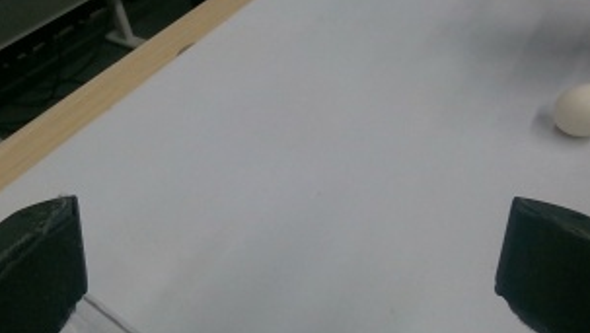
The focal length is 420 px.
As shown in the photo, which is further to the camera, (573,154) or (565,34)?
(565,34)

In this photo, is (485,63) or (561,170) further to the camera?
(485,63)

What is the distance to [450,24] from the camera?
497 mm

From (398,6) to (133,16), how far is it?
1968mm

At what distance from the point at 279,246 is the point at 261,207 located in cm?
3.9

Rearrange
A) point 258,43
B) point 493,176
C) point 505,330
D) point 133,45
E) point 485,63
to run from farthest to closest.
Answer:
point 133,45
point 258,43
point 485,63
point 493,176
point 505,330

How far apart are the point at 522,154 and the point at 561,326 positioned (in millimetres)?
305

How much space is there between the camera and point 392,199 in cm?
32.7

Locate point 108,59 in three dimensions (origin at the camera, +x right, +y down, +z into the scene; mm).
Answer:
(-843, -483, 1846)

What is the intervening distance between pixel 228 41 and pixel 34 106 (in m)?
1.509

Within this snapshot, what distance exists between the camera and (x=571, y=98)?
13.67 inches

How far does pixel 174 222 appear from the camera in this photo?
321mm

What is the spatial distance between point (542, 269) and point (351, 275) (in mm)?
208

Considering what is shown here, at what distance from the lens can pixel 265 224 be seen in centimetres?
31.6

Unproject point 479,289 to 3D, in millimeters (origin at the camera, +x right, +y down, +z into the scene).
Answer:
(115, 77, 274)

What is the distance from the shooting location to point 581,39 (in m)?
0.454

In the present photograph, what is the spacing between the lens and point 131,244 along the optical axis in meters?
0.308

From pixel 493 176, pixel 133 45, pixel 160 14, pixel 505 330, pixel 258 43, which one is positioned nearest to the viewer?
pixel 505 330

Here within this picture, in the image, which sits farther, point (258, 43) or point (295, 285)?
point (258, 43)

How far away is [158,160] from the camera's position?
0.370 meters

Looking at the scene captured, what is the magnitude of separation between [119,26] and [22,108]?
1.840 ft

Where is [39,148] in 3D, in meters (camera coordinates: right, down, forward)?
(-0.263, -0.018, 0.412)

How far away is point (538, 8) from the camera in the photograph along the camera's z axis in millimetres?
503
